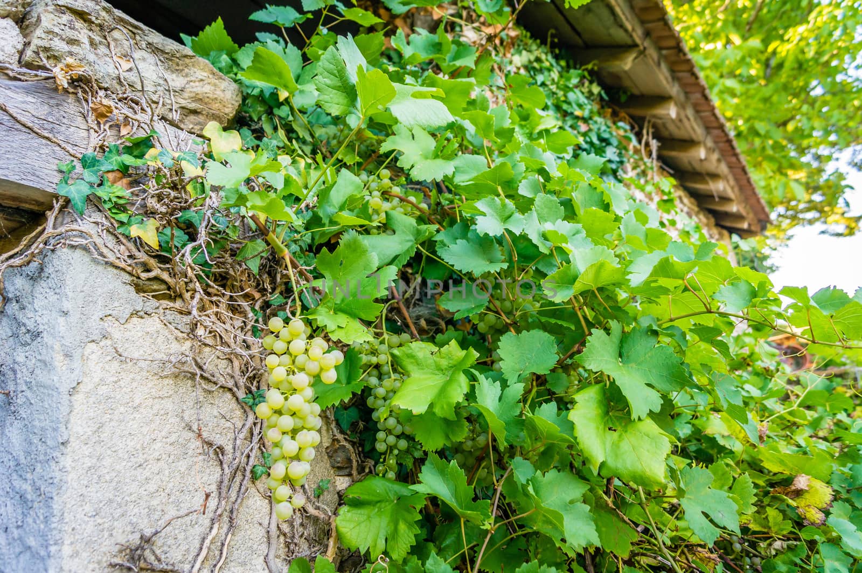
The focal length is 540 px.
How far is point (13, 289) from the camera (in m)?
0.55
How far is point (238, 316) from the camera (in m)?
0.63
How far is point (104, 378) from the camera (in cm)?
52.1
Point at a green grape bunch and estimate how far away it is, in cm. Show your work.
Location: (294, 406)
Edges: (285, 518), (299, 320)
Size in the image = √((299 - 285)² + (518 - 320)²) = 198 px
Real size ≈ 20.0 cm
Distance = focal length × real size / size in the image = 540 × 20.0 / 198 = 54.5 cm
